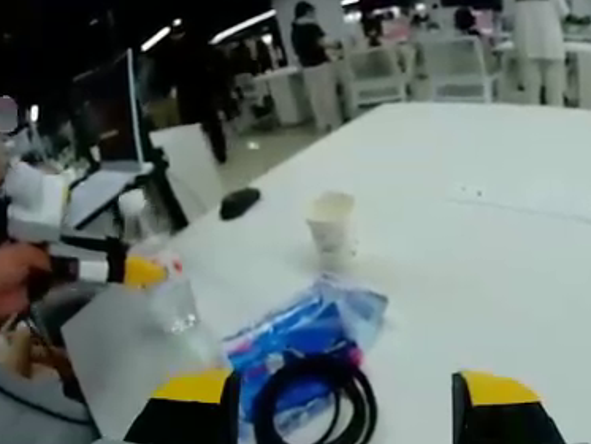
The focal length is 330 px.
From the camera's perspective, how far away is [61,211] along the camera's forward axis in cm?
28.0

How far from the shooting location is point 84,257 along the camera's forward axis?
0.292m

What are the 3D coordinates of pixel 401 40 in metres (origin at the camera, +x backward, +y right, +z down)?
(-2.526, 0.887, -1.594)

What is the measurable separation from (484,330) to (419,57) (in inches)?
111.06

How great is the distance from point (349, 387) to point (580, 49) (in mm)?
3065

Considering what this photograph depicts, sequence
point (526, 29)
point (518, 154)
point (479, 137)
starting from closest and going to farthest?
point (518, 154)
point (479, 137)
point (526, 29)

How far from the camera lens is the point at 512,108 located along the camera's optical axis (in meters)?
0.790

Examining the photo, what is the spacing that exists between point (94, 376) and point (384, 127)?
891 millimetres

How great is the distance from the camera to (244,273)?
486 mm

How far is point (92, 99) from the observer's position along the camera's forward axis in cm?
73.8

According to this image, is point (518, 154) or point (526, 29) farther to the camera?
point (526, 29)

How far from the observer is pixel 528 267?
316 mm

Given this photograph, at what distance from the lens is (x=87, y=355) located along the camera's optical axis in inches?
16.32

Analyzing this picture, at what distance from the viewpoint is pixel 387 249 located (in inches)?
17.00

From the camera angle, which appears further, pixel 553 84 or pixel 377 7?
pixel 377 7

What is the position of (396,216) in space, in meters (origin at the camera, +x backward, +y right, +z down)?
(-0.494, 0.153, -0.008)

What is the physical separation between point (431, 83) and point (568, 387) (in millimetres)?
2591

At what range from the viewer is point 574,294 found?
0.256 metres

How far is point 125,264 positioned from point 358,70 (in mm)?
2858

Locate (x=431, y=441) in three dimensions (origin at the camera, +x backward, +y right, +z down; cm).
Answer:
(-20.5, 10.0, 17.3)

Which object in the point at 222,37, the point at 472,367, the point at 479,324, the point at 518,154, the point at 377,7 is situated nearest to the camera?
the point at 472,367

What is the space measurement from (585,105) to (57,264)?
3.273 m

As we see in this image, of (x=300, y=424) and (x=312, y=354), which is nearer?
(x=300, y=424)
